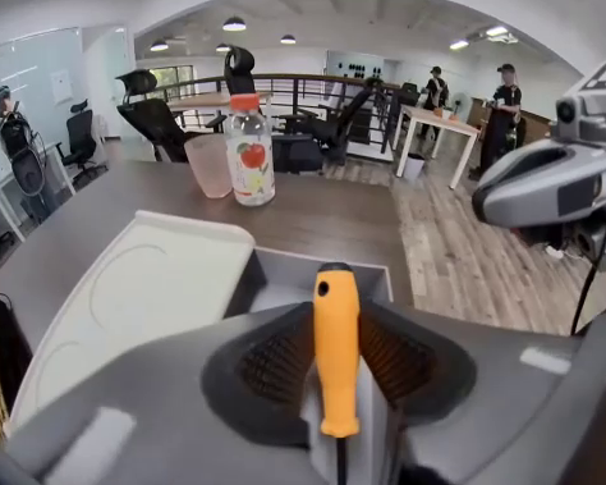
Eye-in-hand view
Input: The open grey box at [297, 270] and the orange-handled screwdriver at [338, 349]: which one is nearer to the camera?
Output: the orange-handled screwdriver
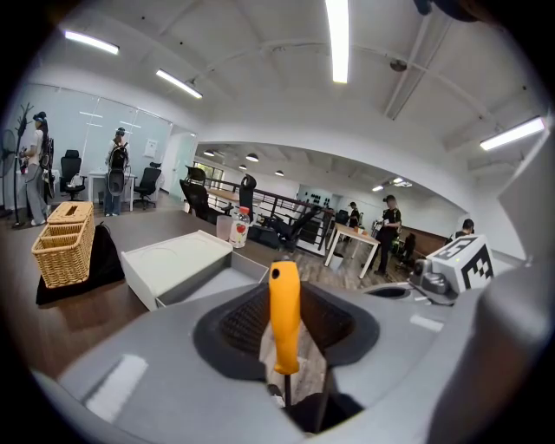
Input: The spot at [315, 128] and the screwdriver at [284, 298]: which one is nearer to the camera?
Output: the screwdriver at [284, 298]
